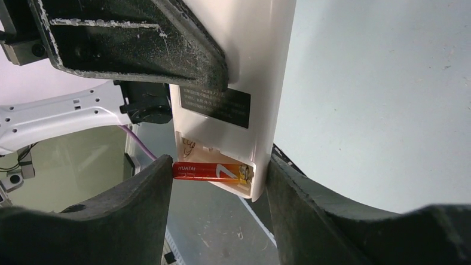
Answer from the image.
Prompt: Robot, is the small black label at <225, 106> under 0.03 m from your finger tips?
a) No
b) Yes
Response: a)

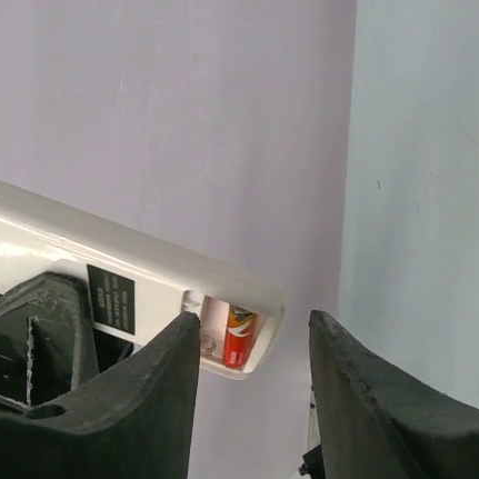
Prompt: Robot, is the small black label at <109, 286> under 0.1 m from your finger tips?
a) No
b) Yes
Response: b)

